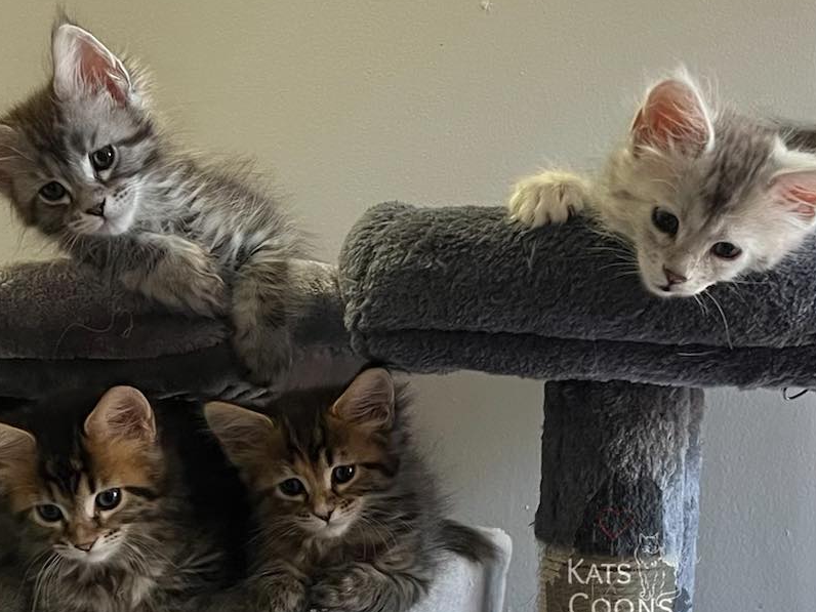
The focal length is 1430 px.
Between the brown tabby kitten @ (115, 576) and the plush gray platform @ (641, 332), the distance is 0.331 m.
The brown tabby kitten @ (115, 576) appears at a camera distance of 0.810 m.
